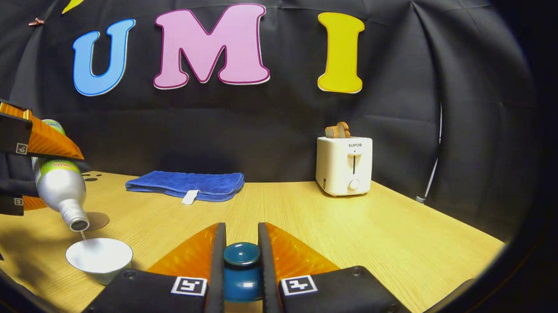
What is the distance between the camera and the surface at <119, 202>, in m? Roughly 0.387 meters.
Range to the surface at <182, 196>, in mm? About 501 millimeters from the camera.
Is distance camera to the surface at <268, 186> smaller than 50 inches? Yes.
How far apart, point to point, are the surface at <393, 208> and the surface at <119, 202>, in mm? ~671 millimeters
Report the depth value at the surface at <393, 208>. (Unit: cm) About 40.0 centimeters.
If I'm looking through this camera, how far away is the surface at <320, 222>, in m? 0.373 meters.
